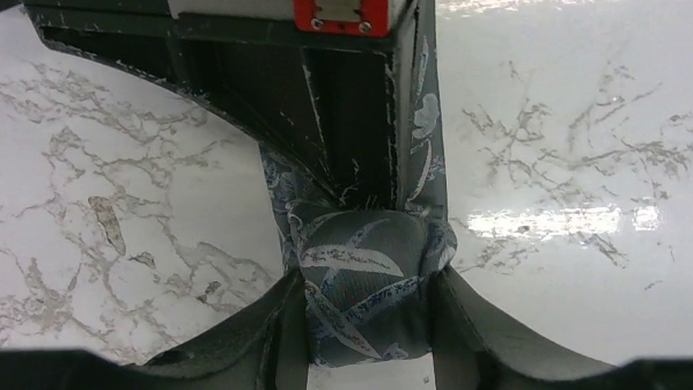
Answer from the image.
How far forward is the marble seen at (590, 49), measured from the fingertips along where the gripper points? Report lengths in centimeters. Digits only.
6.7

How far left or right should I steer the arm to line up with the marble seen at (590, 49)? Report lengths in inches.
right: 3.1

